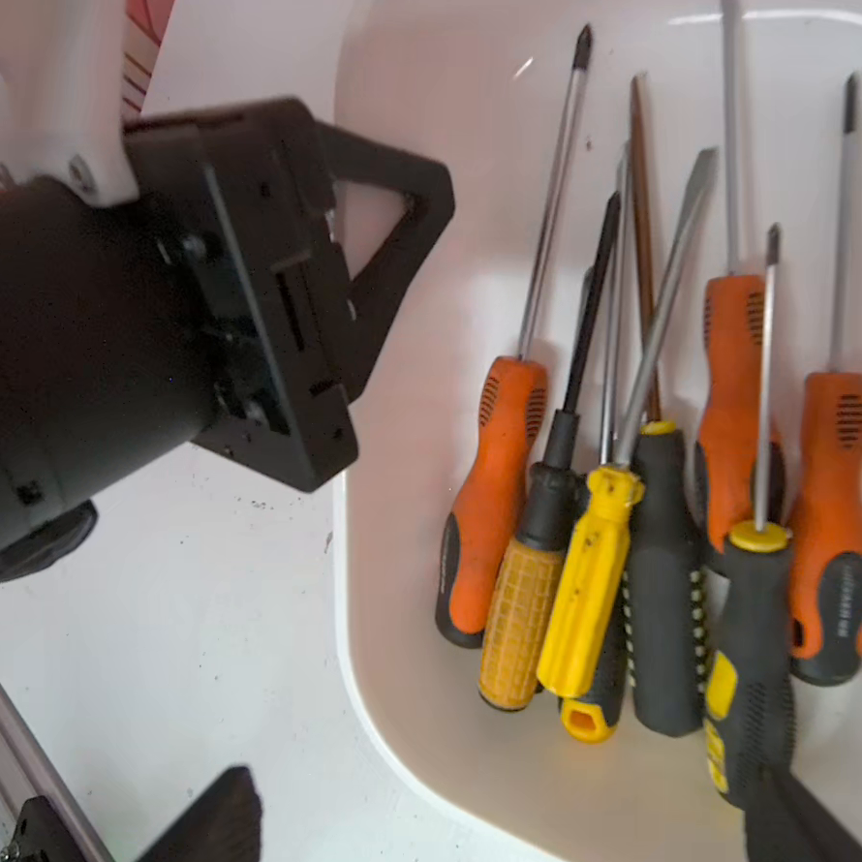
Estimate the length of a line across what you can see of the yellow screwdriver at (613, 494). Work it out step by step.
Real size ≈ 18.2 cm
Edges: (559, 695), (707, 148)
Size in pixels = √((707 - 559)² + (695 - 148)²) = 567 px
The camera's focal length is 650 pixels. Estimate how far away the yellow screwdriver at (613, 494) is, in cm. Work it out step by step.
Distance = focal length · real size / size in pixels = 650 · 18.2 / 567 = 20.9 cm
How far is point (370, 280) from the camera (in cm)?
18.7
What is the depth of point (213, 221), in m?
0.119
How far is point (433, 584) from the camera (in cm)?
25.4
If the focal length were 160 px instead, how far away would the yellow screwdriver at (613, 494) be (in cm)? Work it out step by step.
Distance = focal length · real size / size in pixels = 160 · 18.2 / 567 = 5.1 cm
